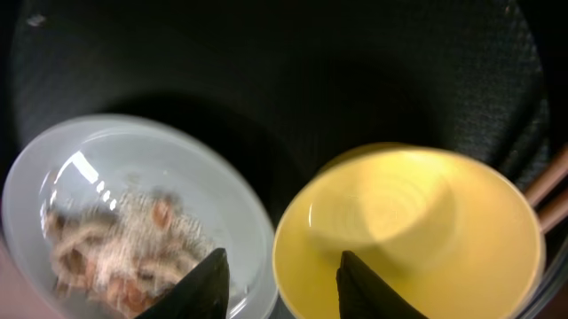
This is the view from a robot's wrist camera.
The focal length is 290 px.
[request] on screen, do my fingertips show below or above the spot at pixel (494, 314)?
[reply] above
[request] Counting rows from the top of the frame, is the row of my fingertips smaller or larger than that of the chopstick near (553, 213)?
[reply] larger
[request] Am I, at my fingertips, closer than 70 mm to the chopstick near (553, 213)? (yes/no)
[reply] no
